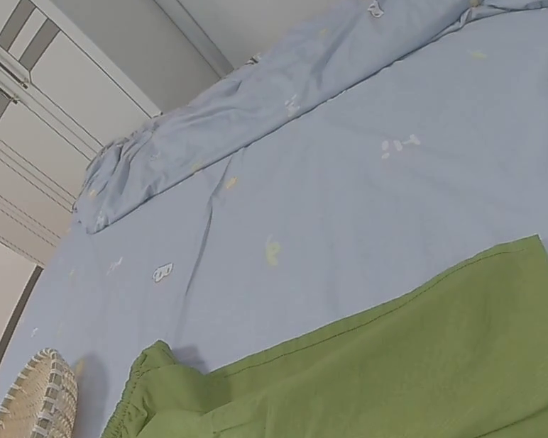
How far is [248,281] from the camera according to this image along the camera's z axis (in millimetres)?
436

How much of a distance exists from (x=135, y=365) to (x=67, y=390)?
6.03 inches

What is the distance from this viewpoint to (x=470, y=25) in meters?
0.58

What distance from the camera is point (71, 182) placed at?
5.500 ft

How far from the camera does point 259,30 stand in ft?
5.24

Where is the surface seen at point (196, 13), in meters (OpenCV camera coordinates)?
(-0.334, -0.900, 1.579)

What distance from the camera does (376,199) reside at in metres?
0.40

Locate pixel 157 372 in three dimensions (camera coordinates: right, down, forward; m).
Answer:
(-0.134, 0.164, 0.381)

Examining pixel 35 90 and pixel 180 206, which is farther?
pixel 35 90

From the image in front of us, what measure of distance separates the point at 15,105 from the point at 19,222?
802mm

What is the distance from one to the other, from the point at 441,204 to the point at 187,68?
1477 mm

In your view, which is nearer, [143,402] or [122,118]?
[143,402]

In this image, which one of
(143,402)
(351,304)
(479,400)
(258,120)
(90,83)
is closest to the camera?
(479,400)

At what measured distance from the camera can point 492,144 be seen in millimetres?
359

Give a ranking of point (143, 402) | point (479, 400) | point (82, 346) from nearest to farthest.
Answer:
point (479, 400)
point (143, 402)
point (82, 346)

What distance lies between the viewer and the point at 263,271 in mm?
430

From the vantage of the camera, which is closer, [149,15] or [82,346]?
[82,346]

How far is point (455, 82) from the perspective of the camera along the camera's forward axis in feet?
1.58

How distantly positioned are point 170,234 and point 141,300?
0.14 meters

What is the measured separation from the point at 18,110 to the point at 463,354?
1.76 meters

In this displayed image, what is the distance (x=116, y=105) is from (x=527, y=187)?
1.40 m

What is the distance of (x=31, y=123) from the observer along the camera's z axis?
4.738ft

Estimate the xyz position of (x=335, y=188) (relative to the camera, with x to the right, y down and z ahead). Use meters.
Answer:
(0.074, -0.039, 0.461)
